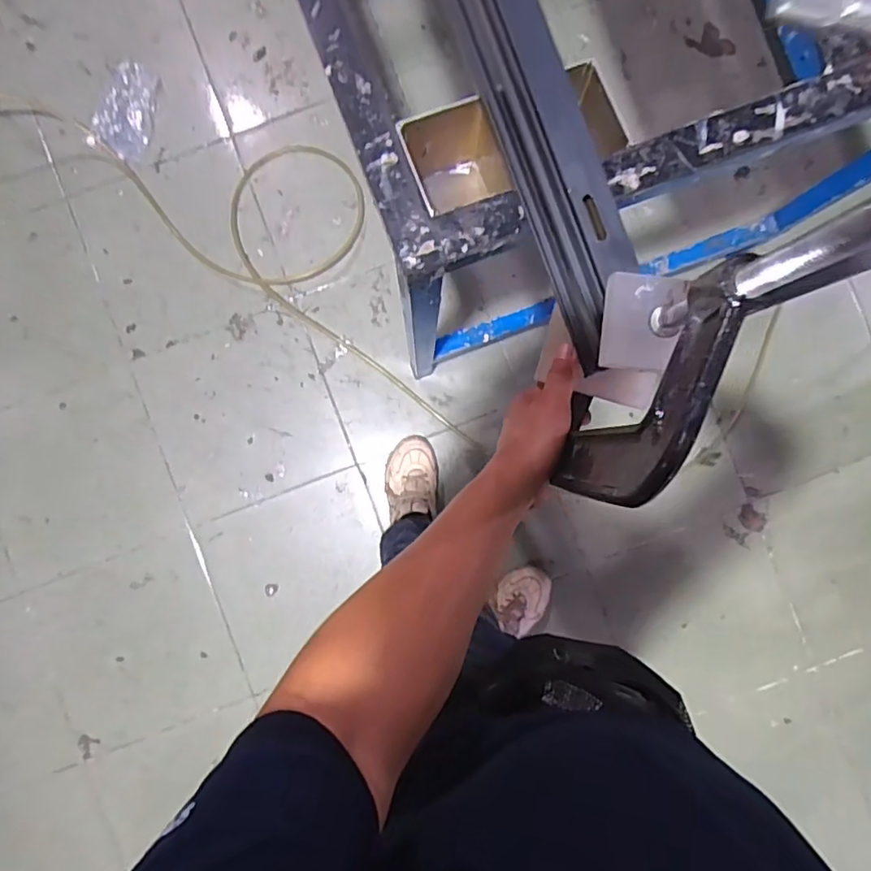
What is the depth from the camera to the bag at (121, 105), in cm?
131.3
